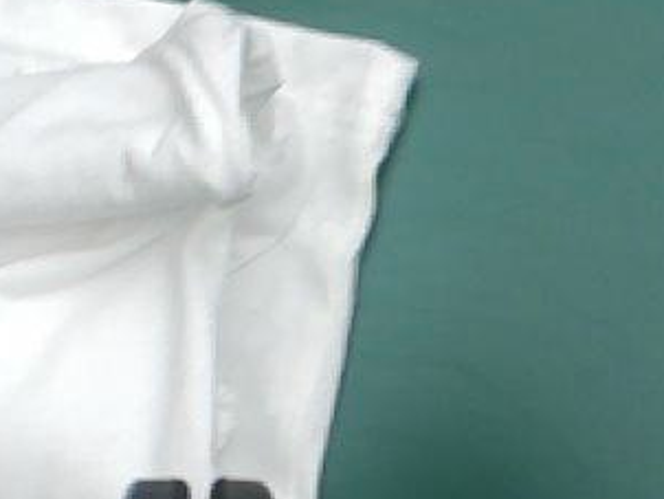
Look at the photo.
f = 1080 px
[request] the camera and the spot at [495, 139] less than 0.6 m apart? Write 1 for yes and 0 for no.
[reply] 1
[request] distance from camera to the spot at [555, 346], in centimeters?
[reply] Approximately 28.4 cm.
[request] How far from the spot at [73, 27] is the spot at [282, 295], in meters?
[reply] I get 0.104 m.
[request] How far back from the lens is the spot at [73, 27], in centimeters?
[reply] Roughly 31.8 cm.
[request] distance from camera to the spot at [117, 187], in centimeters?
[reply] 28.5 cm from the camera.
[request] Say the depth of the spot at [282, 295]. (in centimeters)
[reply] About 29.1 cm.
